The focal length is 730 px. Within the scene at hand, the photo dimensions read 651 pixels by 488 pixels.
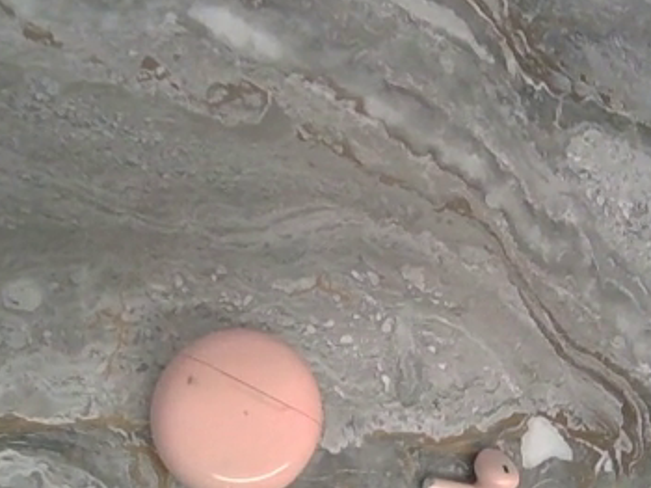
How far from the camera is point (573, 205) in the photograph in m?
0.288

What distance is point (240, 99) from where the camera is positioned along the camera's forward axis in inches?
10.00

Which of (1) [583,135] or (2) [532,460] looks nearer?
(2) [532,460]

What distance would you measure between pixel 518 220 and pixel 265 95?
0.104m

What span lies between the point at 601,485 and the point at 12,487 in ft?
0.651

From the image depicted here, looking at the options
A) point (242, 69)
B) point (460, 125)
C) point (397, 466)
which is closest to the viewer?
point (397, 466)

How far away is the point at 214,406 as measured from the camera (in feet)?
0.659

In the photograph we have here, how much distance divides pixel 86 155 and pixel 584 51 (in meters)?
0.208

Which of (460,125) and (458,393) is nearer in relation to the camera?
(458,393)

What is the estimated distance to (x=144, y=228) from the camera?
0.755ft

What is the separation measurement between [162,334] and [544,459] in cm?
14.0

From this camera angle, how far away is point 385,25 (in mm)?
283

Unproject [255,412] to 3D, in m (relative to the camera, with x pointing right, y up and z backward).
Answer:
(-0.020, -0.048, -0.204)

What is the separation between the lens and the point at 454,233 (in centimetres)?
26.7

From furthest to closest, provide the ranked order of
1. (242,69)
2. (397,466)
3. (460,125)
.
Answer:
(460,125)
(242,69)
(397,466)

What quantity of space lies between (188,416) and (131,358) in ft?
0.100

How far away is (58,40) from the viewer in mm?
239

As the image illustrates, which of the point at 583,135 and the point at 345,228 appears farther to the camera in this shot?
the point at 583,135

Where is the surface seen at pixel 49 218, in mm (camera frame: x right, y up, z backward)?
(-82, 7, -221)

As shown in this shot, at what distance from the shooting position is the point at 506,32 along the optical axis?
30.2 centimetres

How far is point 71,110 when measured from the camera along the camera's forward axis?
23.4cm

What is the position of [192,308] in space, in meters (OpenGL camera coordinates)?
(-0.041, -0.020, -0.228)
